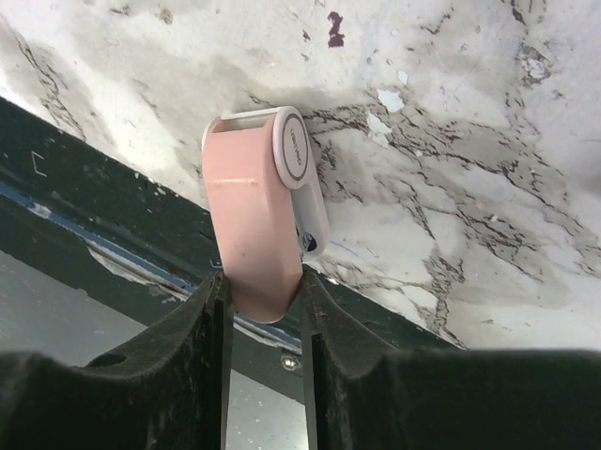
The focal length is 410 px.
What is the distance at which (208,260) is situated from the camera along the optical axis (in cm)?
20.1

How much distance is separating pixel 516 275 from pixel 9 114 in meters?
0.219

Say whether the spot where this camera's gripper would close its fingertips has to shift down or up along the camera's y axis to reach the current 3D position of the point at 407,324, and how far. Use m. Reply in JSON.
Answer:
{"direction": "down", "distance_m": 0.027}

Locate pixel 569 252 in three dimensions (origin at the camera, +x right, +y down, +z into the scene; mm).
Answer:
(93, 10, 145)

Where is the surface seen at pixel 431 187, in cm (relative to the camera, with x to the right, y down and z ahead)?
(4.5, -1.3, 14.2)

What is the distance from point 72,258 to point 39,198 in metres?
0.042

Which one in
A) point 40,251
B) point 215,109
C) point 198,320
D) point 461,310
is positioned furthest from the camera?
point 40,251

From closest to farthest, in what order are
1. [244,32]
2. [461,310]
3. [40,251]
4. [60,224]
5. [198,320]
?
[198,320], [244,32], [461,310], [60,224], [40,251]

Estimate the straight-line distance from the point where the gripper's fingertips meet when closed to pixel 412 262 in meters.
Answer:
0.061

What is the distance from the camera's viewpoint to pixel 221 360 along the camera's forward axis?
105mm

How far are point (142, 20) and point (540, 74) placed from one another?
0.118 meters

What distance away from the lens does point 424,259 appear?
16.4 cm

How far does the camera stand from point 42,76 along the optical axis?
15.2 centimetres

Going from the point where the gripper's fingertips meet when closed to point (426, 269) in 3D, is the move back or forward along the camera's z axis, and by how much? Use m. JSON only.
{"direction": "forward", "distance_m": 0.019}

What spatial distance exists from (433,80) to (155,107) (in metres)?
0.097

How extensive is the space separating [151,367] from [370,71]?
0.100 metres

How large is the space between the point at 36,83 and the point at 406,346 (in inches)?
7.95

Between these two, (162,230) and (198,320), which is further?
(162,230)

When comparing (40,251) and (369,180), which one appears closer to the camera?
(369,180)

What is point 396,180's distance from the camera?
0.144 meters

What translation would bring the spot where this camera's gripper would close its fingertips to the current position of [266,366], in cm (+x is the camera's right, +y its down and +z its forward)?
(-0.9, 6.8, 10.3)

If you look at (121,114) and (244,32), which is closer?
(244,32)

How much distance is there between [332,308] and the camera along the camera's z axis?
0.103 meters

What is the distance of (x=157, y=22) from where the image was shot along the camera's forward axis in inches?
5.00

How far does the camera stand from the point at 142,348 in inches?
3.05

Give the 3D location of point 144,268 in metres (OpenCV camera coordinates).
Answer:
(-0.085, 0.024, 0.217)

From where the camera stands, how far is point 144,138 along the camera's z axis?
0.160 m
